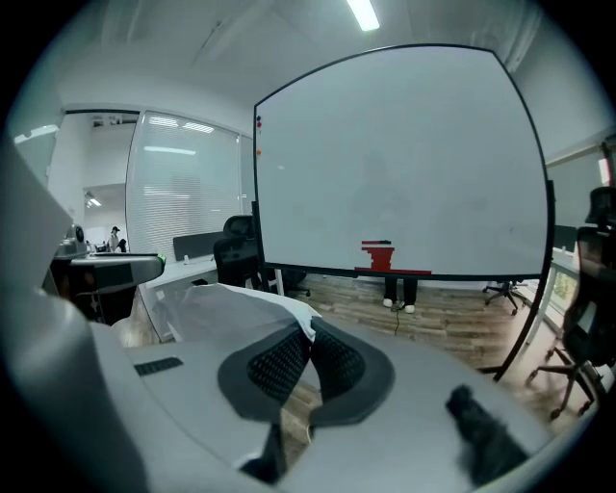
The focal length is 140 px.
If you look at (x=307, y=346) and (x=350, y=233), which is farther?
(x=350, y=233)

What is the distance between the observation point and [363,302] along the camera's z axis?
174.6 cm

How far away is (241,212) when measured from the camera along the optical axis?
1.83 meters

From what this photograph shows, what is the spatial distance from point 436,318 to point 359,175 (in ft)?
5.63

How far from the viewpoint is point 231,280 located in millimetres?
1021

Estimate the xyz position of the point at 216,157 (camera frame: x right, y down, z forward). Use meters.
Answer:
(-1.189, -1.118, 1.473)

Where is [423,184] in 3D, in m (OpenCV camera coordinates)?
(0.328, -0.179, 0.339)

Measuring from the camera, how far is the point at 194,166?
1.27 m

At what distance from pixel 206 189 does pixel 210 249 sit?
0.71 m

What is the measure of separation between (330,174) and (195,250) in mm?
1580

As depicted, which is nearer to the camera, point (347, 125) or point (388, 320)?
point (347, 125)

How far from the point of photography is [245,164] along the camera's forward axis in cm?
183.2

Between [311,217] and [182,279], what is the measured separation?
3.468 feet

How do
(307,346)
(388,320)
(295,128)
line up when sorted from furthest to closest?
(388,320) → (295,128) → (307,346)

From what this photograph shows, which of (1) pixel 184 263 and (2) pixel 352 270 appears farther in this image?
(1) pixel 184 263

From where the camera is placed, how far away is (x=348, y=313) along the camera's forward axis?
1.56 m

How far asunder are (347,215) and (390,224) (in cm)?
14.0

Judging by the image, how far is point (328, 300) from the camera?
1.89m

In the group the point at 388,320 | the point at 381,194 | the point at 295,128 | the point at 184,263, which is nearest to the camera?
the point at 381,194

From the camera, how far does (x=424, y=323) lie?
1.15 metres

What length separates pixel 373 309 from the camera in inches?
61.41

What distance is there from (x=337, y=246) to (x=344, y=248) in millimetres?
26

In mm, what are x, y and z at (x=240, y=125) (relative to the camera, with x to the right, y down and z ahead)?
(-1052, -1803, 1678)
